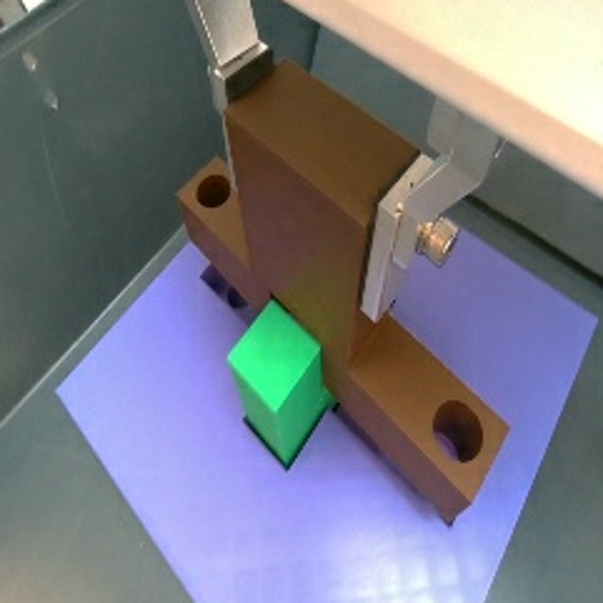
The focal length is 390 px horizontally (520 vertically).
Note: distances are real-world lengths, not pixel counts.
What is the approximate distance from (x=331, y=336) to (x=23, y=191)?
0.743 ft

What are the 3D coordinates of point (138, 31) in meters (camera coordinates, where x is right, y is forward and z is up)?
(-0.118, 0.278, 0.147)

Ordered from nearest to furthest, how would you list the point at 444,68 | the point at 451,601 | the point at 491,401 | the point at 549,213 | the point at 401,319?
1. the point at 444,68
2. the point at 451,601
3. the point at 491,401
4. the point at 401,319
5. the point at 549,213

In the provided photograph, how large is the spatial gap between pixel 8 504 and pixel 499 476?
30.4 centimetres

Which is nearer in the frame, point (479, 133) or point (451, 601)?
point (479, 133)

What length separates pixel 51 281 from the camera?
0.279 meters

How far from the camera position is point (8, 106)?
23.6 centimetres

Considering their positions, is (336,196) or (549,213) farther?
(549,213)

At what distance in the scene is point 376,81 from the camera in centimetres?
36.5

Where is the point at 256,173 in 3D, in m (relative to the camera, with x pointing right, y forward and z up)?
(-0.016, 0.138, 0.034)

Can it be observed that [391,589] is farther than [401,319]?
No

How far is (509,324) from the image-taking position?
0.233 meters

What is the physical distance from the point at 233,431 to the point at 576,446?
0.725 ft

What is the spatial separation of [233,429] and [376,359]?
0.089 m

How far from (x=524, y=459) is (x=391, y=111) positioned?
0.252 meters

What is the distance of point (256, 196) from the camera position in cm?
14.7

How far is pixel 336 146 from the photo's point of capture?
0.403ft

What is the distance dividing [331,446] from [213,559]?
72mm

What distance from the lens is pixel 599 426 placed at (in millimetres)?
261

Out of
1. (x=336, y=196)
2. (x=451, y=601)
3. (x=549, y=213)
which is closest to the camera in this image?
(x=336, y=196)

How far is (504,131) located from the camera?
0.067m

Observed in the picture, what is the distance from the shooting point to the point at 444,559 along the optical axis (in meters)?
0.184

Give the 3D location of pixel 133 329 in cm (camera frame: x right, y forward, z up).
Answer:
(-10.6, 24.4, -1.3)
